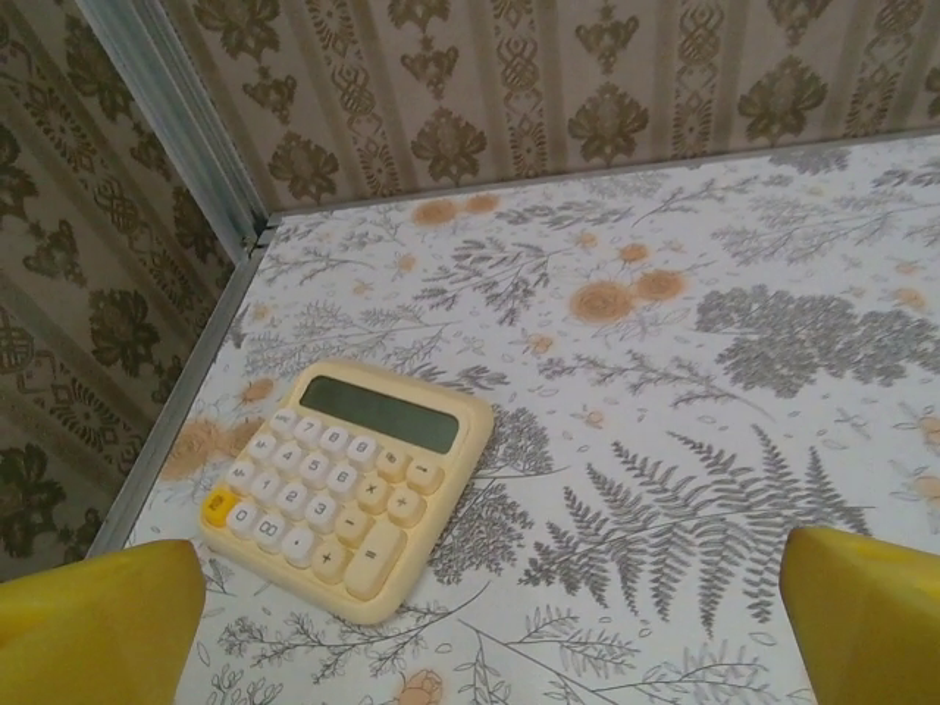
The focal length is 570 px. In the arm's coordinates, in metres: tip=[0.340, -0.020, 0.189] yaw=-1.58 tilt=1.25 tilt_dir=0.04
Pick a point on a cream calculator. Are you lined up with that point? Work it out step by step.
Cream calculator: pixel (353, 478)
Spot straight below the gripper: below the picture
Gap right in the picture ≈ -0.090 m
Gap up in the picture ≈ 0.122 m
Picture right, in the arm's axes = (cos(yaw), sin(yaw)) = (cos(-1.58), sin(-1.58)) = (-0.009, -1.000)
Picture up, in the arm's axes = (-sin(yaw), cos(yaw)) = (1.000, -0.009)
Move = gap right × picture right + gap up × picture up = -0.090 × (-0.009, -1.000) + 0.122 × (1.000, -0.009) = (0.123, 0.089) m
Goal = tip + move = (0.340, -0.020) + (0.123, 0.089) = (0.463, 0.069) m
Length of the move = √(0.123² + 0.089²) = 0.152 m
Lined up (within 0.02 m)? 0.152 ≥ 0.02, so no
